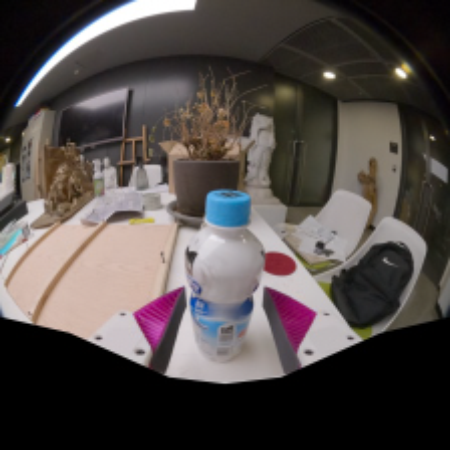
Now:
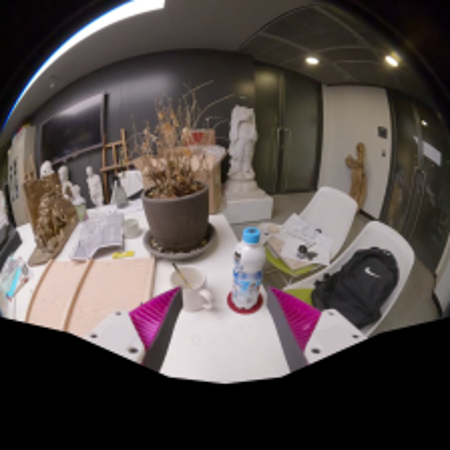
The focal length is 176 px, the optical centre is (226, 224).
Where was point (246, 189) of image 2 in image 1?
[261, 196]
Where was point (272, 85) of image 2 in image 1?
[290, 99]
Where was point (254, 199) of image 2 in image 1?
[268, 206]
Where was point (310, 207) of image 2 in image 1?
[326, 210]
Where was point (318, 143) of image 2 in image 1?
[332, 159]
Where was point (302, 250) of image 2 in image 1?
[319, 246]
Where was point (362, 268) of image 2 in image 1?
[380, 258]
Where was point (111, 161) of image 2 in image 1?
[129, 156]
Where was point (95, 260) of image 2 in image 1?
[109, 223]
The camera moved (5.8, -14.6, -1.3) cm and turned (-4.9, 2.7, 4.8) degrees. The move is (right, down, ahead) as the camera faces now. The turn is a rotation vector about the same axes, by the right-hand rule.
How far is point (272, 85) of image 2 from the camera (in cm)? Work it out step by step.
Same point in image 1: (290, 99)
Lens distortion: too large to triangulate
Depth ≈ 231.5 cm
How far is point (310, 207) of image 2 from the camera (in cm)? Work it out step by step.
Same point in image 1: (326, 210)
Lens distortion: too large to triangulate
Depth ≈ 122.1 cm
